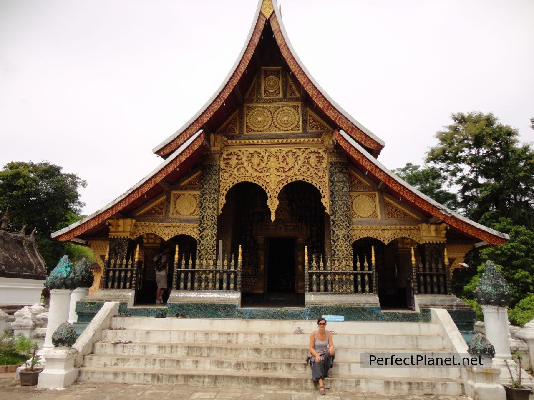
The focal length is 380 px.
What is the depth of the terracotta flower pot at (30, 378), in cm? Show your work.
Edges: (20, 371), (41, 371)
Physical size ≈ 29.1 cm
Size in pixels = 41 − 20 = 21 px
Depth = focal length × physical size / size in pixels = 380 × 29.1 / 21 = 526.6 cm
